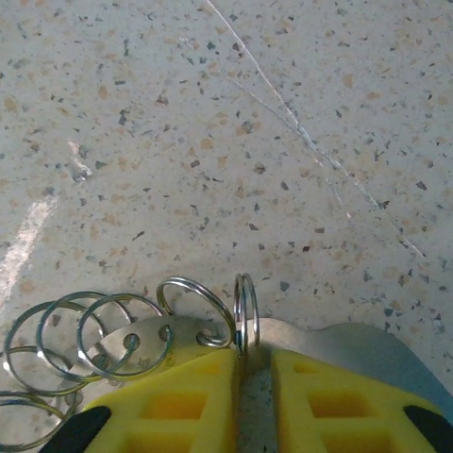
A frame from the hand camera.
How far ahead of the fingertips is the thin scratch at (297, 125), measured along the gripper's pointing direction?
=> 54 millimeters
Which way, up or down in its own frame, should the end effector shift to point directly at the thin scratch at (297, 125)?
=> Up
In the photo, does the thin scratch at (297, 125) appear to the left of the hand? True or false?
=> False
